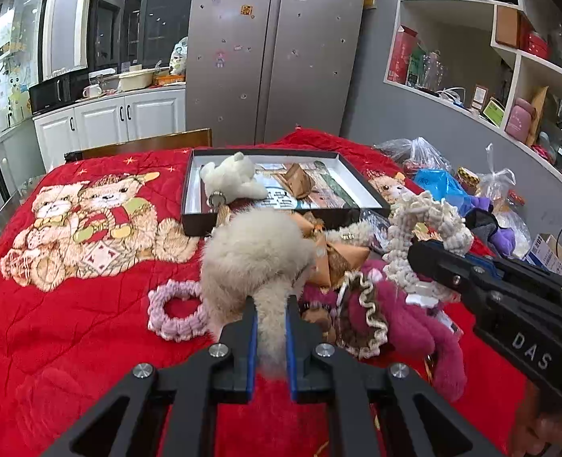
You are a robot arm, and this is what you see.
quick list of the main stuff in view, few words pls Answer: plush toys, red cloth, tray, fridge, cabinets, shelves, plastic bags, gripper
Please give distance of the red blanket seen at 77,330 from the pink scrunchie seen at 173,311. (in centimetres) Answer: 11.5 cm
Please determine how far apart the magenta plush toy seen at 409,323 and the spot at 190,99 are. (in centimetres) Answer: 132.0 cm
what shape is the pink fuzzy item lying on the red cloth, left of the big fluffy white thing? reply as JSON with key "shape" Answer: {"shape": "ring"}
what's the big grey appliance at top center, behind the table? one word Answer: fridge
